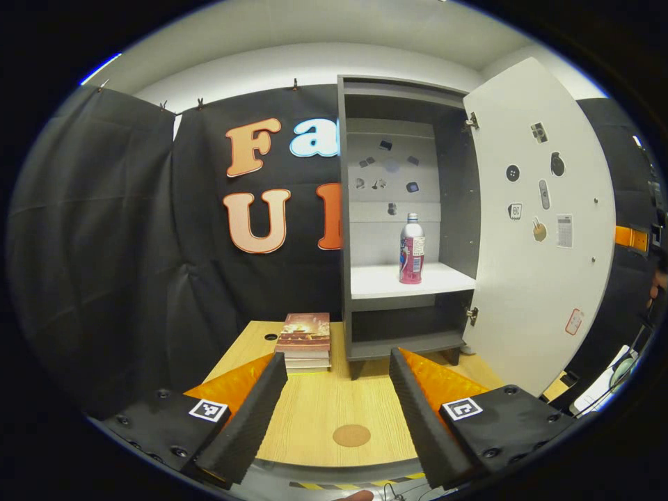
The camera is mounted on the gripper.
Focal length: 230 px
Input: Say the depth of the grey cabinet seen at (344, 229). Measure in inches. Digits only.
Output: 18.1
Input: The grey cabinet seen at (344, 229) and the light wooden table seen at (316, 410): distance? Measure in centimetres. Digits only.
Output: 52.0
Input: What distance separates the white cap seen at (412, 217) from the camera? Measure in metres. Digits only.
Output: 0.530
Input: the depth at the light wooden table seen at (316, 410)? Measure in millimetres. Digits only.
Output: 439
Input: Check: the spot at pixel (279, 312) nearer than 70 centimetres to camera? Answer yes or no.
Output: No.
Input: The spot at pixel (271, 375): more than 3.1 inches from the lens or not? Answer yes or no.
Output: Yes.
